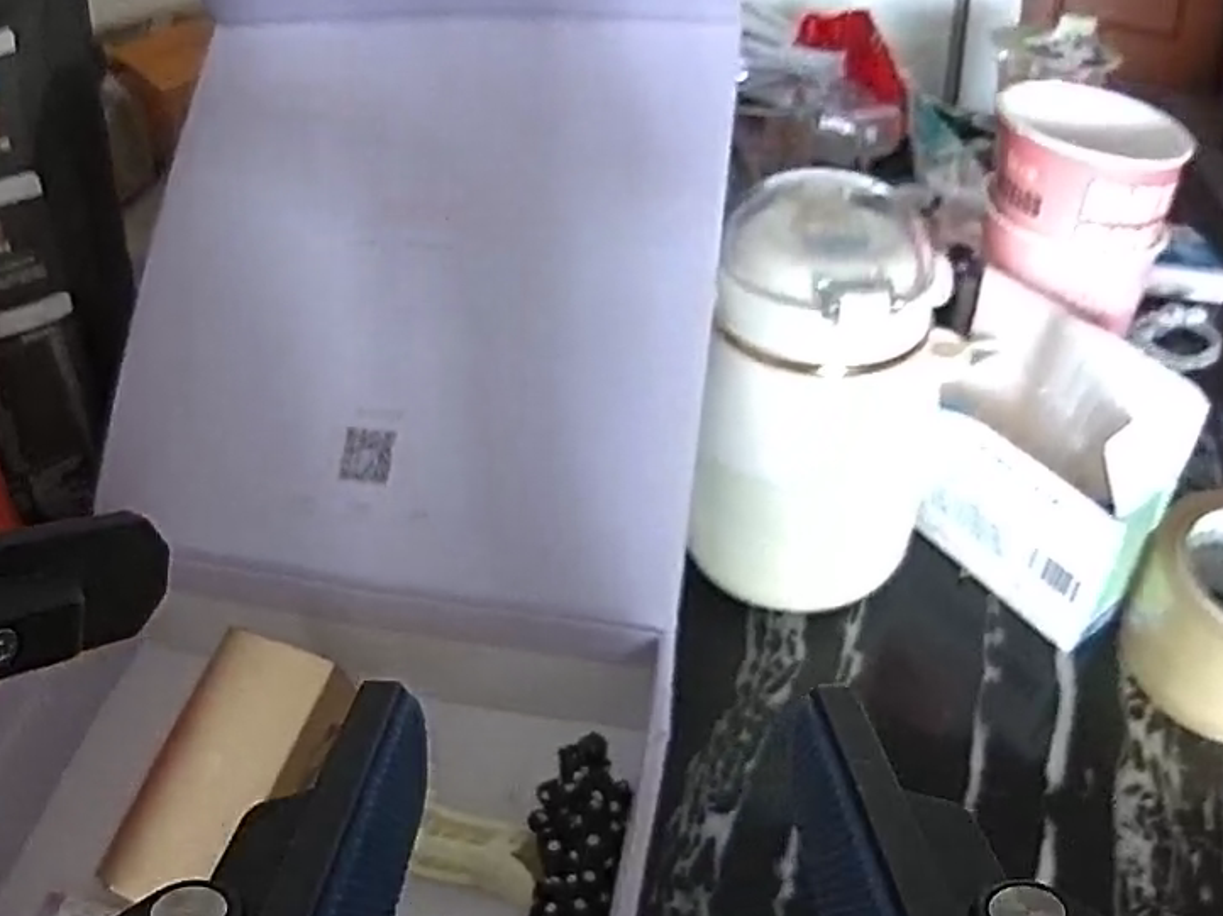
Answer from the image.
| width across the white jar | 8.5 centimeters |
| depth reading for the red paper cup at column 1084, row 153 | 36.9 centimeters |
| est. distance the red paper cup at column 1084, row 153 to the white jar at column 820, row 375 | 15.0 centimeters |
